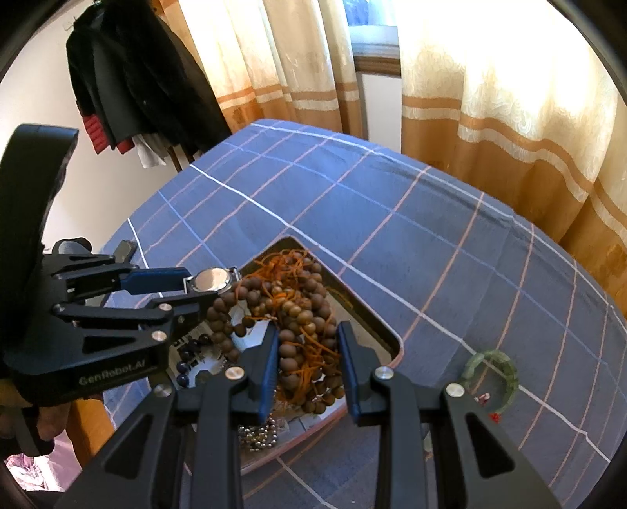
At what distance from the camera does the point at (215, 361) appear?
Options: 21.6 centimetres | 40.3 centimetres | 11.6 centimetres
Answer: 21.6 centimetres
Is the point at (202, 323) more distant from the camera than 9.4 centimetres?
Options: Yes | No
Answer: Yes
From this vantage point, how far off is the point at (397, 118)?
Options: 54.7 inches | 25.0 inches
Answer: 25.0 inches
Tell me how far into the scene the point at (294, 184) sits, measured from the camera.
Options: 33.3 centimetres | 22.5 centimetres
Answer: 33.3 centimetres
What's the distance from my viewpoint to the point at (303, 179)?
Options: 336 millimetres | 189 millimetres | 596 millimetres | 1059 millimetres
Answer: 336 millimetres
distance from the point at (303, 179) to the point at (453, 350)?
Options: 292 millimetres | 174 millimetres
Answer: 292 millimetres
